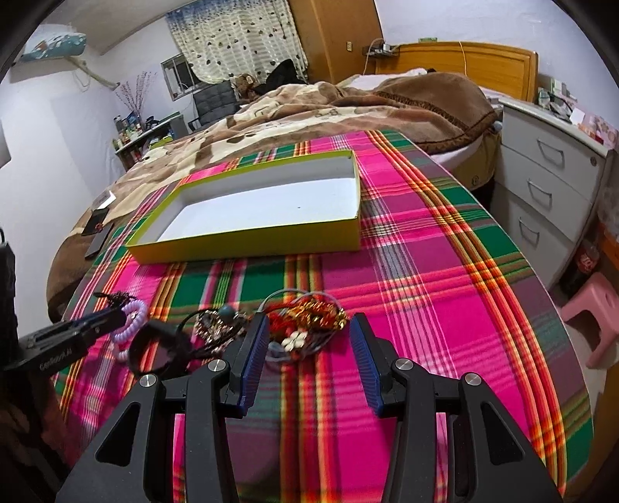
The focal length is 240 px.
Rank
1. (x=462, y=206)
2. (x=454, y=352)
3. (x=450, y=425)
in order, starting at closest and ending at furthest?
(x=450, y=425), (x=454, y=352), (x=462, y=206)

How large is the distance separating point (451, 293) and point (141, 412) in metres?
0.182

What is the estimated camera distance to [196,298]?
0.196 metres

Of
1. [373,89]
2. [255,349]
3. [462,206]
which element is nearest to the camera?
[255,349]

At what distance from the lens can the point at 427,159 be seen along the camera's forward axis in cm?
29.6

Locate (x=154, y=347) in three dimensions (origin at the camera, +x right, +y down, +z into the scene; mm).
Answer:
(-131, 75, 163)

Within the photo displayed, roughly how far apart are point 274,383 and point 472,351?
4.88 inches

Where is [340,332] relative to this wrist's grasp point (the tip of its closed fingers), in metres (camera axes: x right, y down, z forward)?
(0.019, 0.010, 0.017)

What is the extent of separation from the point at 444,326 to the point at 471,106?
0.787 metres

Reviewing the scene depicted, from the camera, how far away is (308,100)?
1.078 meters

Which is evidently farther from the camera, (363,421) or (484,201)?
(484,201)

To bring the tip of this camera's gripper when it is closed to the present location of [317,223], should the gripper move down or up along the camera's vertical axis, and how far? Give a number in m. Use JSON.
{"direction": "up", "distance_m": 0.064}

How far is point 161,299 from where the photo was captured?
0.205 metres

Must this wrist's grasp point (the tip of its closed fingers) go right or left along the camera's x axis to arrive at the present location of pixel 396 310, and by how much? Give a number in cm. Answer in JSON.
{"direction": "right", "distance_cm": 5.8}

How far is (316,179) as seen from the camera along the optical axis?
0.981ft

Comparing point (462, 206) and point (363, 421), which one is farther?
point (462, 206)

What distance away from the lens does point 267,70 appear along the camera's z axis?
198.2cm

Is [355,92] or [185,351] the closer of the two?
[185,351]

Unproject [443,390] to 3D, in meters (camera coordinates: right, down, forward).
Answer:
(0.048, 0.046, 0.064)

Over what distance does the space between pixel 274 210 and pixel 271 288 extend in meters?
0.113

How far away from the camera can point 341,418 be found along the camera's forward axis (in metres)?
0.107

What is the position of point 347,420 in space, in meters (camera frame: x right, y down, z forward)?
(0.021, 0.086, 0.105)

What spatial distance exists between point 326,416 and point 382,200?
0.209 meters

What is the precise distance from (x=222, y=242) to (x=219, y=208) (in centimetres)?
12.1

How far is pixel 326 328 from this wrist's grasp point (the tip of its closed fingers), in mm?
14

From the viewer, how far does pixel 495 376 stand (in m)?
0.096

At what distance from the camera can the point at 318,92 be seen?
111.0 cm
